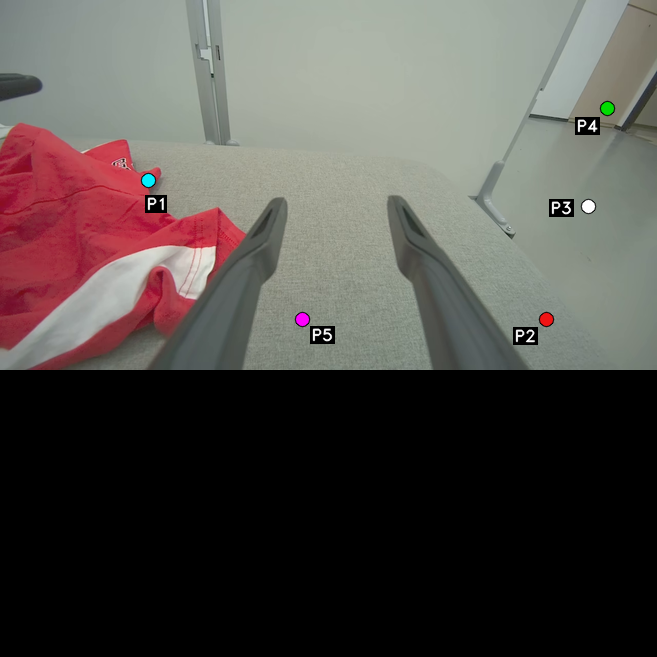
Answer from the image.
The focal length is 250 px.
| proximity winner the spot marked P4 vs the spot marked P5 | The spot marked P5. |
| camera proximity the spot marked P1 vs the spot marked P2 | The spot marked P2. |
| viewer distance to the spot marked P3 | 66 inches. |
